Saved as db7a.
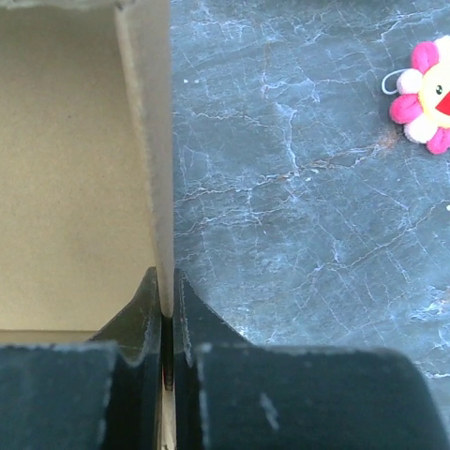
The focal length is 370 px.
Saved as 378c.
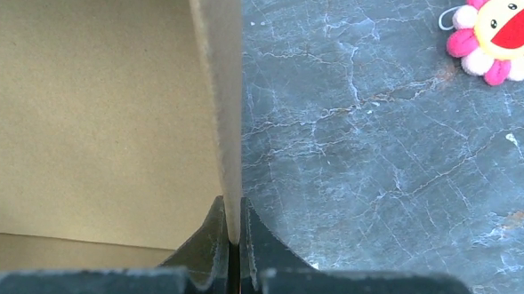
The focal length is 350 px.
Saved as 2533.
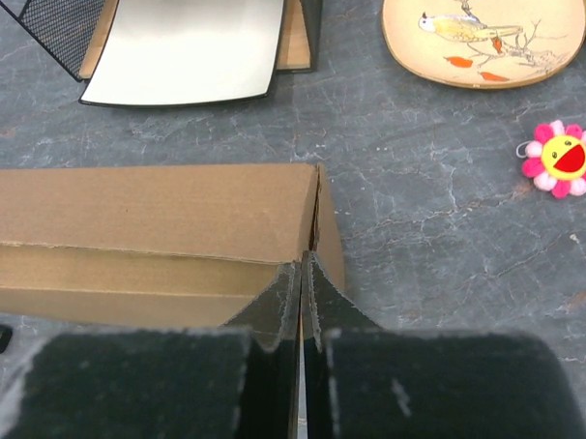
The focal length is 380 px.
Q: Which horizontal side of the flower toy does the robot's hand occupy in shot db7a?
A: Left.
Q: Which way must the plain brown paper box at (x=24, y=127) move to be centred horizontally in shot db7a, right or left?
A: Right.
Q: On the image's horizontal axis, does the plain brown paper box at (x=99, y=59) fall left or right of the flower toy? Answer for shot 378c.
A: Left.
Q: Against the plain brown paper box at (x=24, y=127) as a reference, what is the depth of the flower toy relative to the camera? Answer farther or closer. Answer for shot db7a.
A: Farther.
